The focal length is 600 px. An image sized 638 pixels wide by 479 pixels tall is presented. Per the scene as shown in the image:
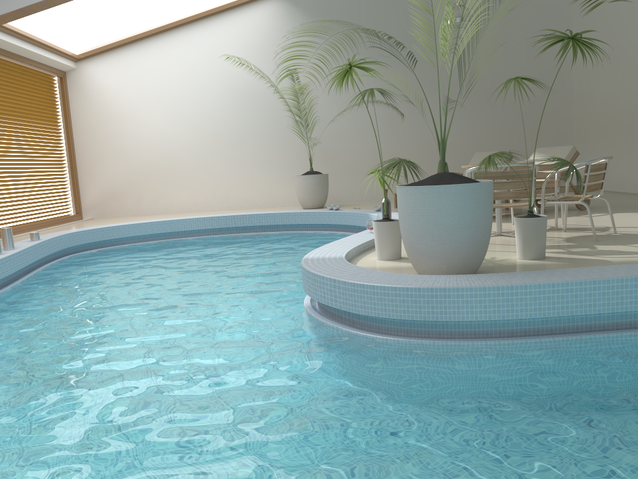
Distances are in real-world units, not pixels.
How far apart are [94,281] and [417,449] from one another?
4990 millimetres

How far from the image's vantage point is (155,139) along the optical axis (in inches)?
485

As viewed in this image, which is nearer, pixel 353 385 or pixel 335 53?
pixel 353 385

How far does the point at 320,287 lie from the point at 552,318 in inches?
59.1

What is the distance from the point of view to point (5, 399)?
3047 mm

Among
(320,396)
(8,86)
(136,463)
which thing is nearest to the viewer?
(136,463)

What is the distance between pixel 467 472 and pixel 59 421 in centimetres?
182

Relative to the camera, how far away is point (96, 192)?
1247 cm

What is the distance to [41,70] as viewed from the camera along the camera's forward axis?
1113cm

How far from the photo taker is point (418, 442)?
2302 millimetres

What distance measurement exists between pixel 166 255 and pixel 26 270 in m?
1.71

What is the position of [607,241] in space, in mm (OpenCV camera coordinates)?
(2517, 21, 5239)

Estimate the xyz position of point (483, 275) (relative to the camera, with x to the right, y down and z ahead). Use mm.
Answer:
(1027, 222, 3740)

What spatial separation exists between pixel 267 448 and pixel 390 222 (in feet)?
9.45

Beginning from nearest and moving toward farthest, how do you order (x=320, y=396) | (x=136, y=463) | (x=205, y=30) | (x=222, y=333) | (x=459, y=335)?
(x=136, y=463) → (x=320, y=396) → (x=459, y=335) → (x=222, y=333) → (x=205, y=30)

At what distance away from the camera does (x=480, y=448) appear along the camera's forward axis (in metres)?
2.22

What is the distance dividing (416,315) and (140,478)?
6.25 ft

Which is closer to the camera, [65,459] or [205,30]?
[65,459]

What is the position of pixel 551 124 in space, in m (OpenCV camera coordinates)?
(4.75, -2.35, 12.26)

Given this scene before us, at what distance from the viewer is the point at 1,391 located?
317cm

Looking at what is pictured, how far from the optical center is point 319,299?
4.18 m

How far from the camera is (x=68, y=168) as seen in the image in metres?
12.4

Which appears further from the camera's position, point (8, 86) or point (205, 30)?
point (205, 30)
